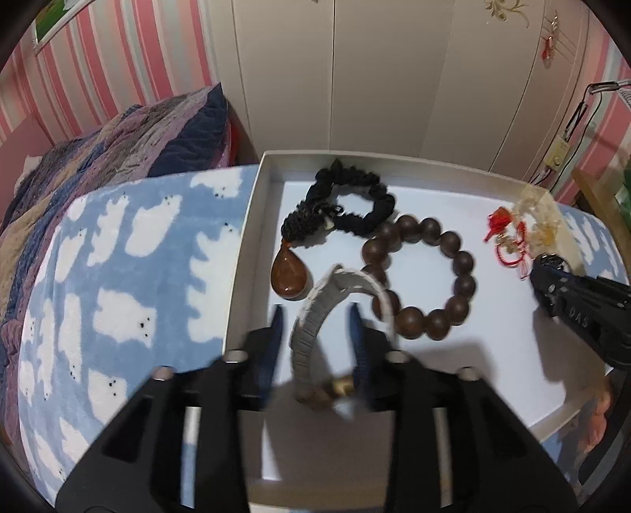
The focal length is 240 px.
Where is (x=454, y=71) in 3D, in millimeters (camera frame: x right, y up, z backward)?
(499, 650, -585)

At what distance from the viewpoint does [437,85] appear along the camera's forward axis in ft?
2.140

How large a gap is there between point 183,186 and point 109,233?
0.310 feet

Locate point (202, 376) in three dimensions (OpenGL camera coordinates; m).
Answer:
(-0.035, -0.039, -0.063)

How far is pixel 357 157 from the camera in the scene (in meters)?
0.187

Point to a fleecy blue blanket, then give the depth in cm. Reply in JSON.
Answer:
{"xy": [130, 276], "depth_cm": 15.8}

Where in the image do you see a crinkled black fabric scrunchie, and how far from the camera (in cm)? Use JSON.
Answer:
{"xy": [354, 205], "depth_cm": 19.8}

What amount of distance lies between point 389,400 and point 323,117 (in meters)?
0.936

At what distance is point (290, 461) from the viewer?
4.04 inches

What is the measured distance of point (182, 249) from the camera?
173 millimetres

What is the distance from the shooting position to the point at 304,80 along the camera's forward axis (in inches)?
27.03

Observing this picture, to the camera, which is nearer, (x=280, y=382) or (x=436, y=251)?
(x=280, y=382)

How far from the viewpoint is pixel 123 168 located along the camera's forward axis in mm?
590

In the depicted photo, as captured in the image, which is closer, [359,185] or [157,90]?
[359,185]

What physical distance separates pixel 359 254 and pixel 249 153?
3.070 feet

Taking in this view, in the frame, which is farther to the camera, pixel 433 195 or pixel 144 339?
pixel 433 195

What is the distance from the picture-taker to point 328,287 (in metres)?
0.137

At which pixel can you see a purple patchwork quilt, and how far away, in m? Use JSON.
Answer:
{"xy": [118, 146], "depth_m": 0.678}

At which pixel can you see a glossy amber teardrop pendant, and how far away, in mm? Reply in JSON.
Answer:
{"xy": [289, 276], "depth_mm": 155}

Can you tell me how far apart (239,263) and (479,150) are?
3.822 ft

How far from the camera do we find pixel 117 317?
140 millimetres
